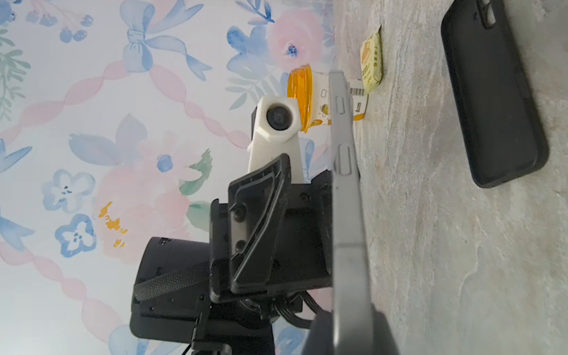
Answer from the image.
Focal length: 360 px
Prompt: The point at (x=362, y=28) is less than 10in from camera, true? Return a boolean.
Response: False

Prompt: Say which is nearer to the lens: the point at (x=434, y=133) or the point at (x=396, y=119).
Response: The point at (x=434, y=133)

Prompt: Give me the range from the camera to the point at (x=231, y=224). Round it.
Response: 9in

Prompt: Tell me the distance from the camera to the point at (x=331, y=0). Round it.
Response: 31in

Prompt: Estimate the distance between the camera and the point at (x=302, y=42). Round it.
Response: 31in

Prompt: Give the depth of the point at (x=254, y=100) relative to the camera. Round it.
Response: 30in

